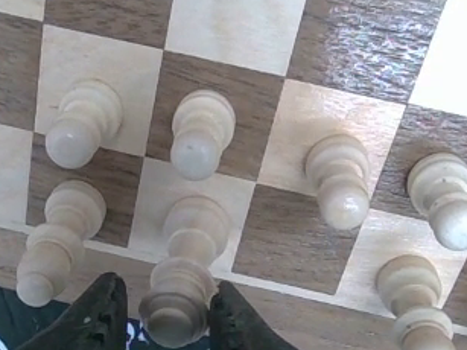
Estimate the distance from the camera to the pale tan wooden chessman near (72, 207). Report lengths in centimetres. Don't use digits.
Eighteen centimetres.
Could a parallel gripper set to 3 centimetres close around the pale tan wooden chessman near (72, 207)? Reply YES or NO.
YES.
